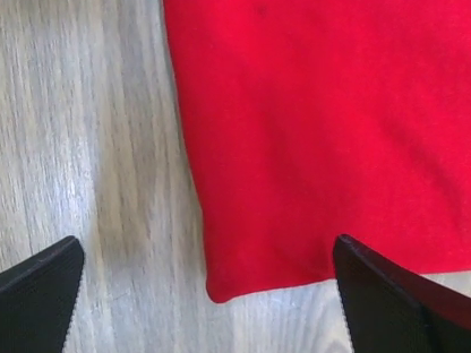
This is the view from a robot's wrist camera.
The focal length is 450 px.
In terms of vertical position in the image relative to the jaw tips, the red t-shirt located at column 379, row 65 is further up.
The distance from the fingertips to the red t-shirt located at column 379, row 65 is 0.092 m.
